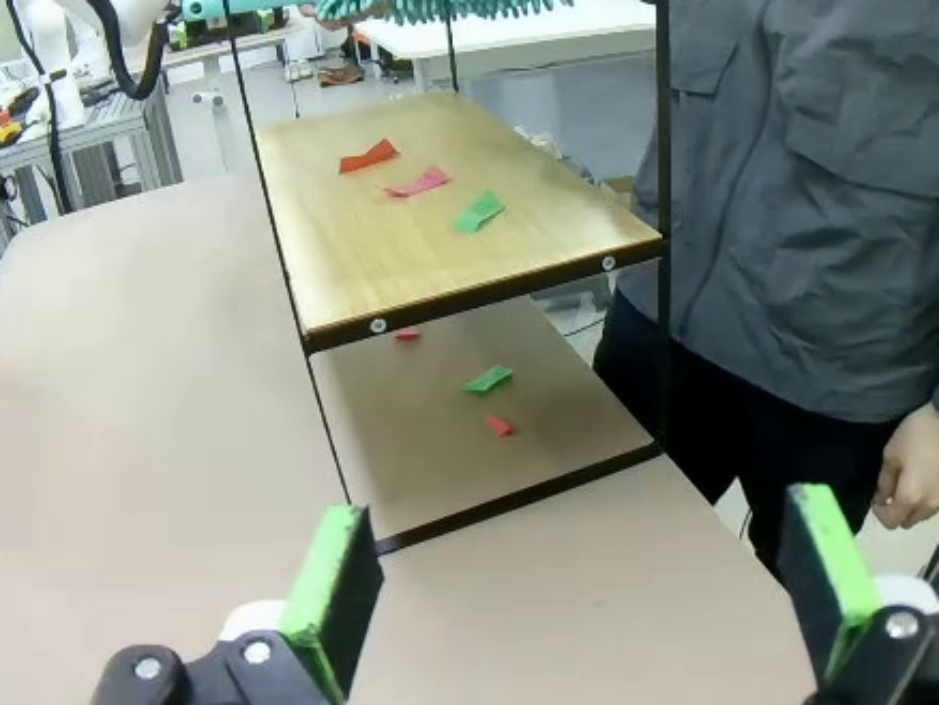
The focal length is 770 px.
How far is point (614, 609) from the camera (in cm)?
40.5
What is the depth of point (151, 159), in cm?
217.2
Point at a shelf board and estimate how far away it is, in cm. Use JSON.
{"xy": [367, 253], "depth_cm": 43.6}
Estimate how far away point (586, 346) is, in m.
2.229
